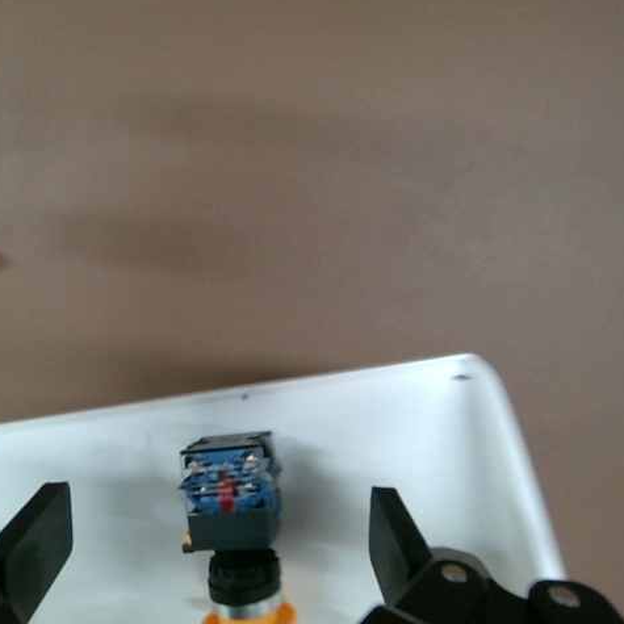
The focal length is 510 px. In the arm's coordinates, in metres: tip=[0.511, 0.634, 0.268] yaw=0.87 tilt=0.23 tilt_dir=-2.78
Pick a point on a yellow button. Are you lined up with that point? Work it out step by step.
Yellow button: pixel (230, 498)
Spot straight below the gripper: (249, 460)
Error right in the image ≈ -0.006 m
Error up in the image ≈ -0.013 m
Image right, in the arm's axes = (cos(yaw), sin(yaw)) = (cos(0.87), sin(0.87)) = (0.645, 0.764)
Image up, in the arm's axes = (-sin(yaw), cos(yaw)) = (-0.764, 0.645)
Move = error right × image right + error up × image up = -0.006 × (0.645, 0.764) + (-0.013) × (-0.764, 0.645) = (0.006, -0.013) m
Target = tip + move = (0.511, 0.634) + (0.006, -0.013) = (0.517, 0.621) m
Distance to move = √(0.006² + (-0.013)²) = 0.014 m
Lined up (within 0.02 m)? 0.014 < 0.02, so yes
